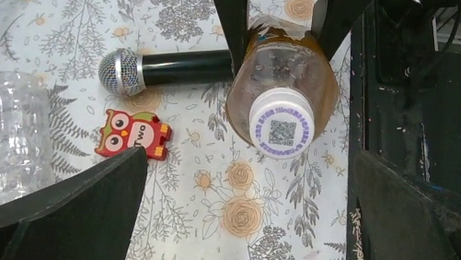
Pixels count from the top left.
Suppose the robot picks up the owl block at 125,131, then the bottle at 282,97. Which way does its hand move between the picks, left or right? right
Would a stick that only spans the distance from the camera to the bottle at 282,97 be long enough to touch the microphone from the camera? no
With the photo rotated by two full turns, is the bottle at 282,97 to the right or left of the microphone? right
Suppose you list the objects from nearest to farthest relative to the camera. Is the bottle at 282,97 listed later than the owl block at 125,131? no
